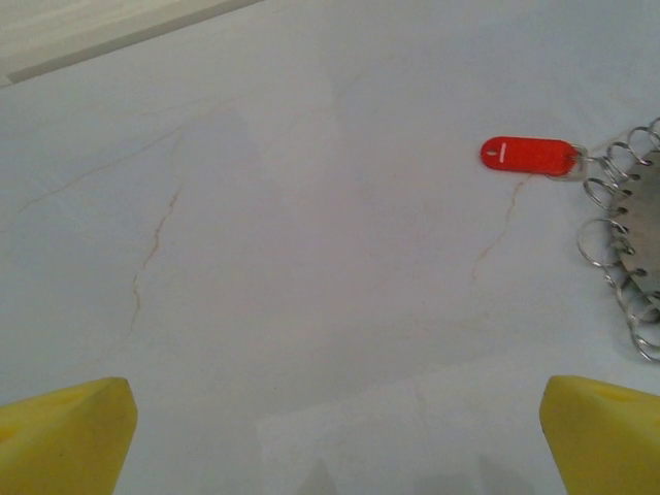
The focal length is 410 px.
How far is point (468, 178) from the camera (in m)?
0.23
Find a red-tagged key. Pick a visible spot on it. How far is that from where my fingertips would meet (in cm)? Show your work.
Where the fingertips would meet: pixel (337, 397), depth ≈ 9.4 cm
Red-tagged key: pixel (530, 155), depth ≈ 21.6 cm
Ahead = object depth − fingertip depth = 21.6 − 9.4 = 12.2 cm
Right of the fingertips ≈ 10.6 cm
Down from the fingertips ≈ -8.4 cm
Distance = √(ahead² + right² + down²) = √(12.2² + 10.6² + (-8.4)²) = 18.2 cm
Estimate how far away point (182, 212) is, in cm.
25.7
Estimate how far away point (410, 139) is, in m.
0.25
